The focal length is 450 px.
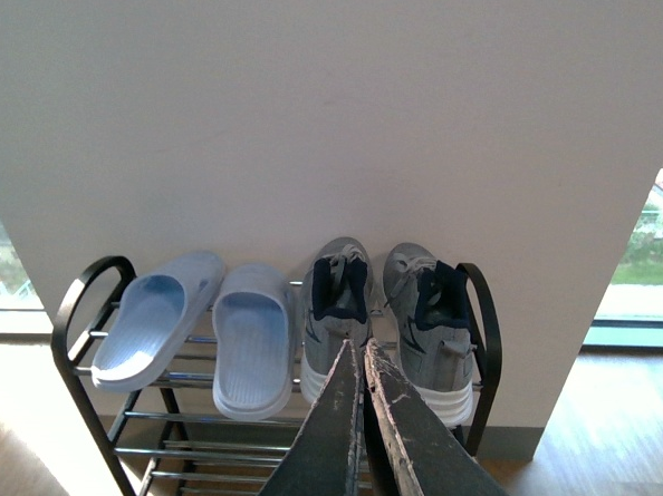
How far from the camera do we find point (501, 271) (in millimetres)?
654

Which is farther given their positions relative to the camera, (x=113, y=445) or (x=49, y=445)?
(x=49, y=445)

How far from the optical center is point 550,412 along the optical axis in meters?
0.847

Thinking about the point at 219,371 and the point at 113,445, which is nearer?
the point at 219,371

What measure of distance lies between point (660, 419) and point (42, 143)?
1392 millimetres

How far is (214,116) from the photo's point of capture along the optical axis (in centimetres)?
55.0

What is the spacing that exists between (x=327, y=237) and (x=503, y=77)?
0.300 meters

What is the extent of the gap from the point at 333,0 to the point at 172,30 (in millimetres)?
183

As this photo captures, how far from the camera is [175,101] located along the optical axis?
0.543 m

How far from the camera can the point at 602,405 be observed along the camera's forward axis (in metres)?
1.108

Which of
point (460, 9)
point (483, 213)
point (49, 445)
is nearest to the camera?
point (460, 9)

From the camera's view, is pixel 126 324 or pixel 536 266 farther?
pixel 536 266

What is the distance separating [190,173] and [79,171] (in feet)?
0.506

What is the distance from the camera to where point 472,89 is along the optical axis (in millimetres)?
519

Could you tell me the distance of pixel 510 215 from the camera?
605 millimetres

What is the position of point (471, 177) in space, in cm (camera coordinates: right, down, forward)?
(18.2, -9.1, 57.9)

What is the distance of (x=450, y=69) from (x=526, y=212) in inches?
8.71

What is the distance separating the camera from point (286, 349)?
0.512 metres

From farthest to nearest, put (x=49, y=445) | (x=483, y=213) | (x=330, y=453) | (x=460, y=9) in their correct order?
(x=49, y=445), (x=483, y=213), (x=460, y=9), (x=330, y=453)

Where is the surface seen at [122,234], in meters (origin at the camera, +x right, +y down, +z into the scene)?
(-0.309, -0.020, 0.651)

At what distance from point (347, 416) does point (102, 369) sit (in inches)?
18.23

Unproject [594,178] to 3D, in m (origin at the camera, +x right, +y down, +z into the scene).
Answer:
(0.337, -0.089, 0.571)

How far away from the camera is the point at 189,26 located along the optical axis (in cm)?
49.5
